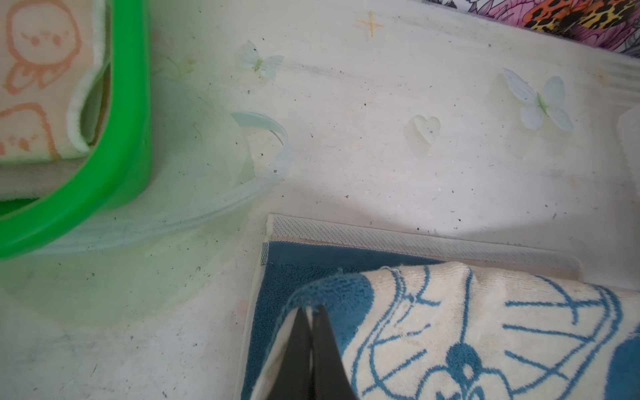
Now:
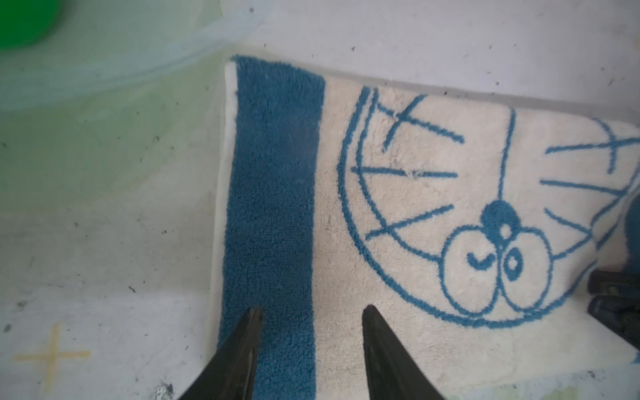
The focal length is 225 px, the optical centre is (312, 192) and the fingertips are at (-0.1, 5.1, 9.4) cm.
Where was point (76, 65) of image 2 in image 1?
[151, 215]
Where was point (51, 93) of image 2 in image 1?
[131, 235]
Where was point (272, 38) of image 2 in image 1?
[288, 189]
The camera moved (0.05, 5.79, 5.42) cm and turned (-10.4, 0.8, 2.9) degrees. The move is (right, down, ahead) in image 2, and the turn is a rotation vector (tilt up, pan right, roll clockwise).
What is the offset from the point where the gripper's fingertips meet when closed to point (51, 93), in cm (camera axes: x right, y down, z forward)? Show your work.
Same point in image 1: (131, 235)
Lens distortion: small, but non-square pixels can throw off triangulation
Estimated depth ≈ 12.4 cm
Right of the camera ≈ -14.4 cm
Down from the camera ≈ -5.1 cm
From the fingertips = (right, down, depth) − fingertips = (-14.4, -5.1, 12.4) − (-0.1, 5.1, 9.4) = (-14.3, -10.2, 3.0) cm
Between the fingers? no
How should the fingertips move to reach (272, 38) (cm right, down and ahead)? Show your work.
Same point in image 1: (288, 189)
Lens distortion: small, but non-square pixels can throw off triangulation
Estimated depth ≈ 14.8 cm
Right of the camera ≈ -2.6 cm
Down from the camera ≈ -9.5 cm
From the fingertips = (right, down, depth) − fingertips = (-2.6, -9.5, 14.8) − (-0.1, 5.1, 9.4) = (-2.5, -14.6, 5.4) cm
Between the fingers? no
